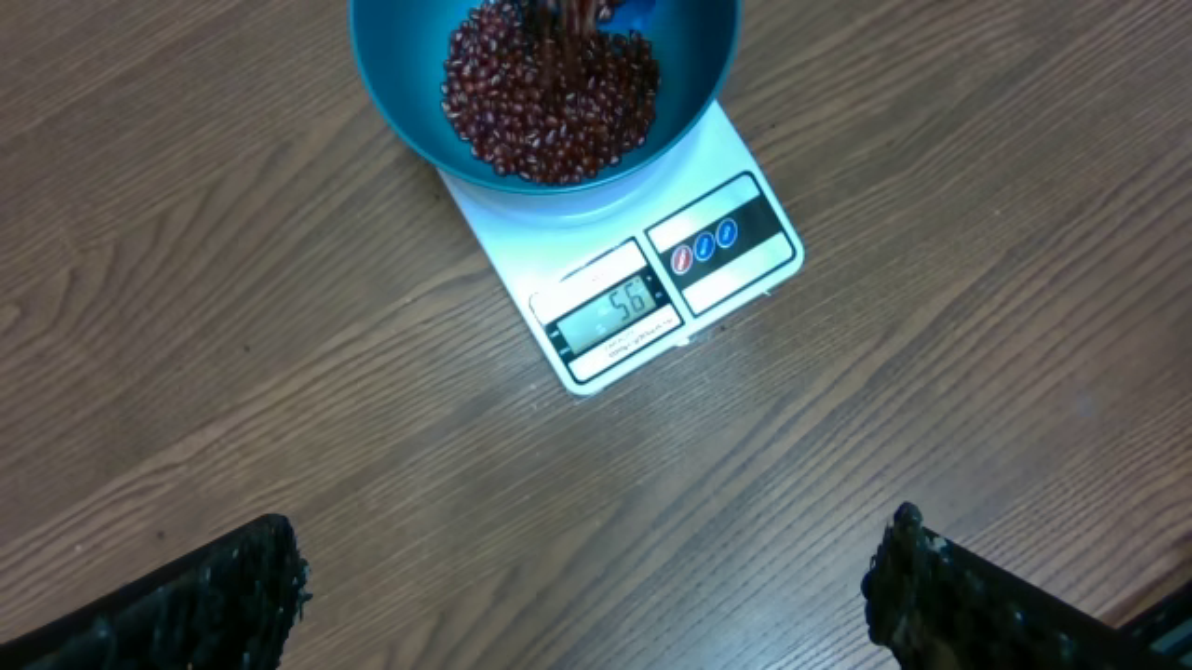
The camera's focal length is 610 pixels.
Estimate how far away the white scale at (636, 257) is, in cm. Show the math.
Physical span ≈ 15.3 cm
Edges: (509, 289), (751, 154)
Span in the image = sqrt((751 - 509)^2 + (289 - 154)^2) = 277 px
Depth = focal length * physical span / span in the image = 610 * 15.3 / 277 = 33.7 cm
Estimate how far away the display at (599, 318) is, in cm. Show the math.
Physical span ≈ 5.2 cm
Edges: (566, 338), (648, 290)
Span in the image = sqrt((648 - 566)^2 + (338 - 290)^2) = 95 px
Depth = focal length * physical span / span in the image = 610 * 5.2 / 95 = 33.4 cm
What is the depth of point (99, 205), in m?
0.357
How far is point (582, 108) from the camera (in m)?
0.307
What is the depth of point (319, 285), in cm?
35.1
